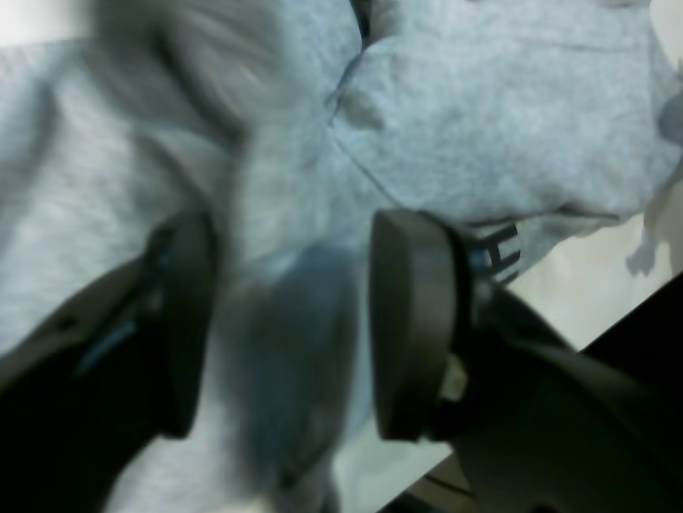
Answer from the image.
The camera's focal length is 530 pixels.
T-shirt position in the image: <506, 101>
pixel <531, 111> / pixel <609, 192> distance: 0.061 meters.
